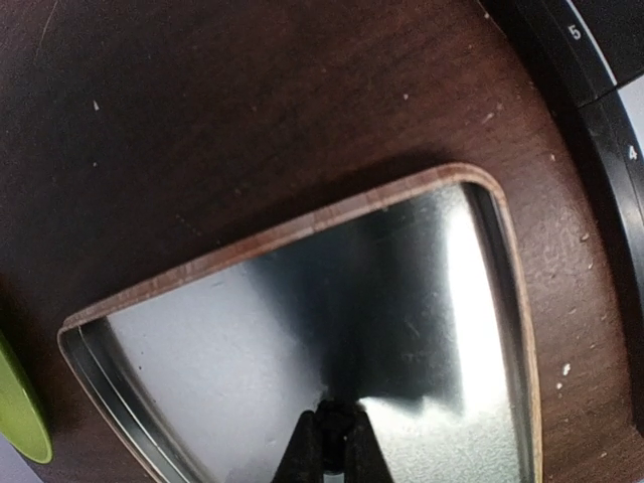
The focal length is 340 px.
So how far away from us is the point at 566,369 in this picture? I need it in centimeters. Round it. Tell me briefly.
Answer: From where the picture was taken, the point at 566,369 is about 9 cm away.
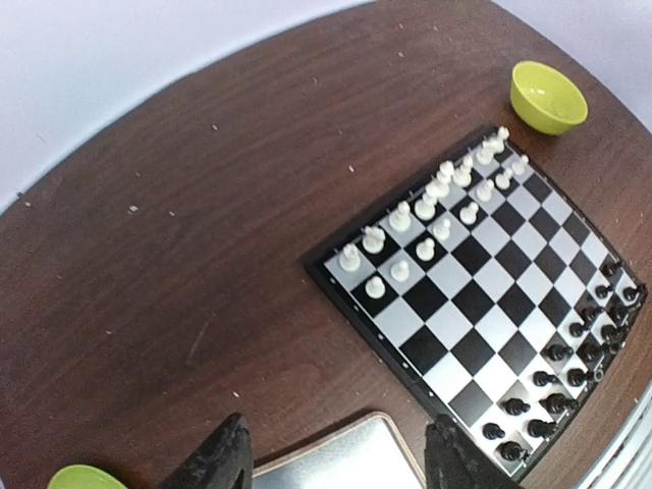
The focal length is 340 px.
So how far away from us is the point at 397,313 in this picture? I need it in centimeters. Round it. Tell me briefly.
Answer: From where the picture was taken, the point at 397,313 is about 29 cm away.
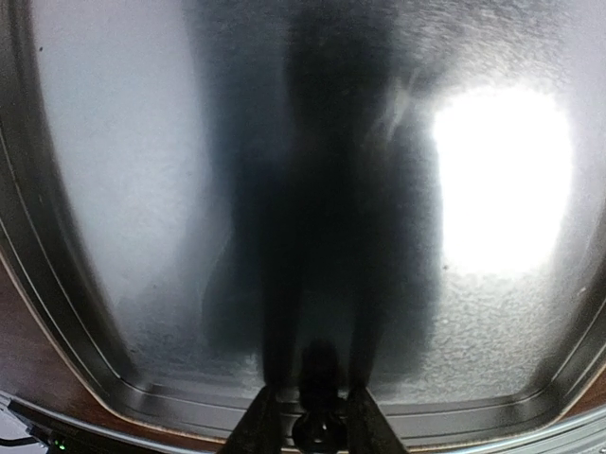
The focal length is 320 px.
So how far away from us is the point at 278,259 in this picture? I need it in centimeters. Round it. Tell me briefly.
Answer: From where the picture was taken, the point at 278,259 is about 6 cm away.
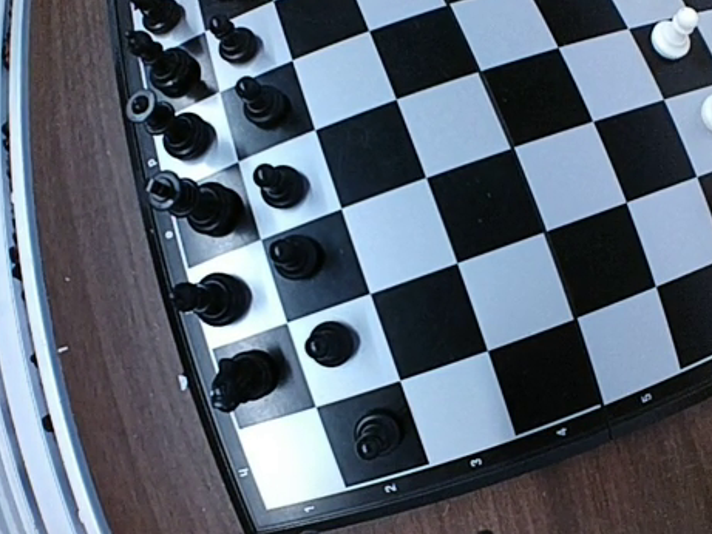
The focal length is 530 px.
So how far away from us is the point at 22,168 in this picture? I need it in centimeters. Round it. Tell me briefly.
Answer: From where the picture was taken, the point at 22,168 is about 23 cm away.
